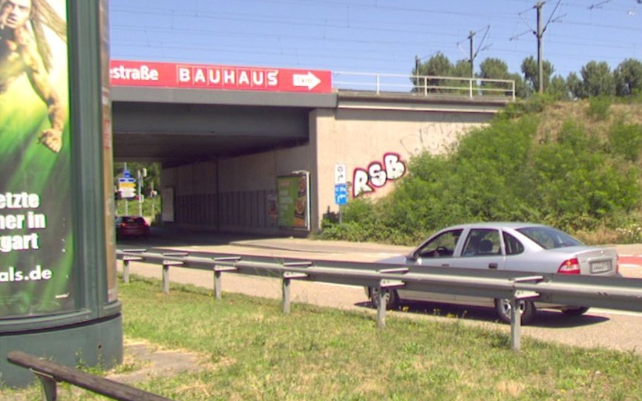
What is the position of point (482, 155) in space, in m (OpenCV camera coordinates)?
(7.16, -1.95, 32.20)

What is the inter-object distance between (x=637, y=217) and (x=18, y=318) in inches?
1037

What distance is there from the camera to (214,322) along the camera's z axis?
937cm

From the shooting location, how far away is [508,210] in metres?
29.1

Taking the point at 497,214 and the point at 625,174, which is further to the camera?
the point at 625,174

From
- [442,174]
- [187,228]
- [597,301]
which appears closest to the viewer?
[597,301]

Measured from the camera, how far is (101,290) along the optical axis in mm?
6558

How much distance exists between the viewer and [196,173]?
52766mm

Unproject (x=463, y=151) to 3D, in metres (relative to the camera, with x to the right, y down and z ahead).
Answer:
(6.39, -2.15, 32.58)

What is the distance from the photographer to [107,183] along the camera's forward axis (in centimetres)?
672

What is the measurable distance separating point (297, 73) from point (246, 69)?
237 centimetres

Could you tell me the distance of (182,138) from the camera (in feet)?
118

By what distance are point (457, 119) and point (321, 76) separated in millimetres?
7502

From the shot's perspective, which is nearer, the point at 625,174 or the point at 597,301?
the point at 597,301

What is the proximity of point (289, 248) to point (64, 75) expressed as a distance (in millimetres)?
26659

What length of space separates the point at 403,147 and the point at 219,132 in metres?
8.86

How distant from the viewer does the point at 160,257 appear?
14624mm

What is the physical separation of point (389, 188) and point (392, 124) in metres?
3.09

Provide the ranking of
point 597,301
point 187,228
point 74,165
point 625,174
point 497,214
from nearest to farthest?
point 74,165 < point 597,301 < point 497,214 < point 625,174 < point 187,228

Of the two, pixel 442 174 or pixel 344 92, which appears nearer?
pixel 442 174

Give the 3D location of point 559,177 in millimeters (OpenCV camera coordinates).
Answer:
(10143, -944, 30524)

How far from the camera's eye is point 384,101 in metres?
35.6

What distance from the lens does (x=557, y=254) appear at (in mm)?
10590
